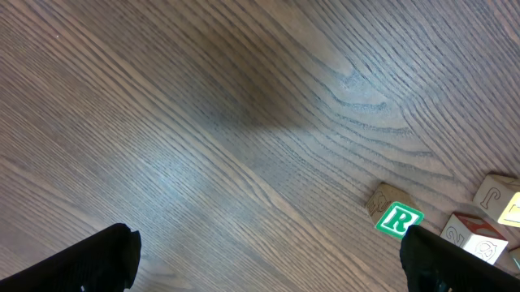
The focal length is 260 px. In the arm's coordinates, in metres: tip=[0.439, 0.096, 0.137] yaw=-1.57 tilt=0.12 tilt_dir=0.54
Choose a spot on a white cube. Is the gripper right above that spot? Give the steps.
White cube: at (497, 195)
Spot straight below the gripper: (270, 128)
Gap right in the picture ≈ 0.186 m
Gap up in the picture ≈ -0.043 m
Picture right, in the arm's axes = (cos(yaw), sin(yaw)) = (cos(-1.57), sin(-1.57)) = (0.001, -1.000)
Picture up, in the arm's axes = (-sin(yaw), cos(yaw)) = (1.000, 0.001)
Move = gap right × picture right + gap up × picture up = 0.186 × (0.001, -1.000) + (-0.043) × (1.000, 0.001) = (-0.043, -0.186) m
Target = tip + move = (0.439, 0.096) + (-0.043, -0.186) = (0.396, -0.090) m
Length of the move = √((-0.043)² + (-0.186)²) = 0.191 m
Lined up (within 0.02 m)? 0.191 ≥ 0.02, so no
